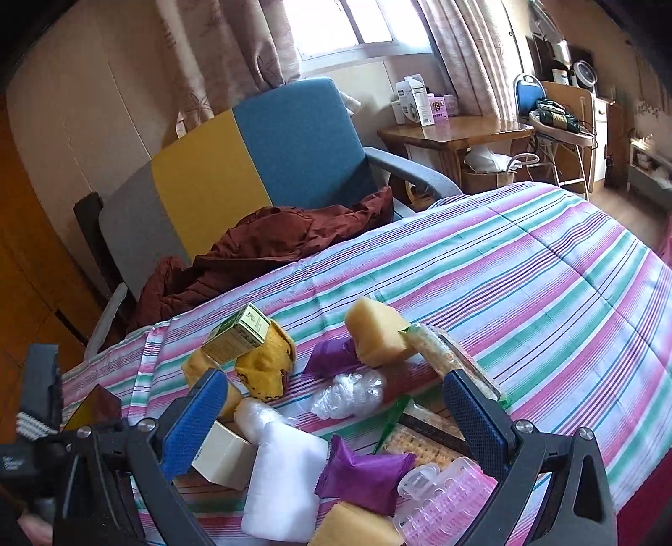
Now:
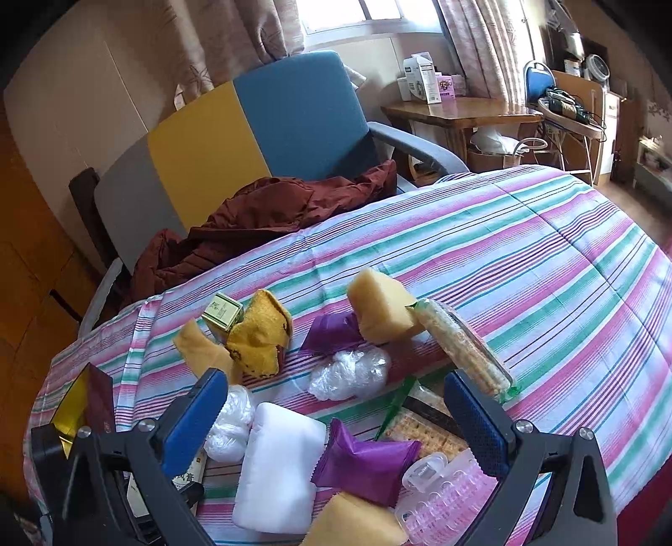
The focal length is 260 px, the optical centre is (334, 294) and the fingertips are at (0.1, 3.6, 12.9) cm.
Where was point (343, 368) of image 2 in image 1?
[342, 390]
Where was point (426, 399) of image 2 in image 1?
[419, 415]
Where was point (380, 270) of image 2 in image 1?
[376, 297]
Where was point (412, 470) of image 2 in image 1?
[406, 479]
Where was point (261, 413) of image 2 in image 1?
[268, 431]
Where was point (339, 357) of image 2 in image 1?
[338, 379]
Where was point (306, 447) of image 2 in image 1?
[309, 462]
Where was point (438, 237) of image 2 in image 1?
[432, 262]
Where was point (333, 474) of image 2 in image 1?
[334, 485]
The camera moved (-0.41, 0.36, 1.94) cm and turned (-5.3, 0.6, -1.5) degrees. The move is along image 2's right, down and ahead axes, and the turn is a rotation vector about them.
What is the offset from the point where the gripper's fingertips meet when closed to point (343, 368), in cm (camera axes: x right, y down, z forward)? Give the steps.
Same point in image 1: (342, 390)
Lens distortion: small
Corrected for the turn = (342, 390) rotated by (5.3, -0.6, 1.5) degrees = (337, 364)
Disparity in x = 337 - 343 = -6 px, too small to triangulate
Estimated depth ≈ 19.2 cm
Right of the camera ≈ 0.7 cm
Down from the camera ≈ 5.7 cm
Offset = (right, down, depth) - fingertips = (0.7, 5.7, 19.2) - (0.1, 3.6, 12.9) = (0.6, 2.1, 6.3) cm
Between the fingers? no
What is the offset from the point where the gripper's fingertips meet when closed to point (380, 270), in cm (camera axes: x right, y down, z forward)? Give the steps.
Same point in image 1: (376, 297)
Lens distortion: small
Corrected for the turn = (376, 297) rotated by (5.3, -0.6, 1.5) degrees = (374, 274)
Disparity in x = 374 - 380 = -6 px, too small to triangulate
Estimated depth ≈ 29.8 cm
Right of the camera = (x - centre x) * depth / focal length = (380 - 334) * 29.8 / 260 = 5.3 cm
Down from the camera = (y - centre y) * depth / focal length = (270 - 294) * 29.8 / 260 = -2.8 cm
Offset = (right, down, depth) - fingertips = (5.3, -2.8, 29.8) - (0.1, 3.6, 12.9) = (5.2, -6.4, 16.9) cm
Between the fingers? no
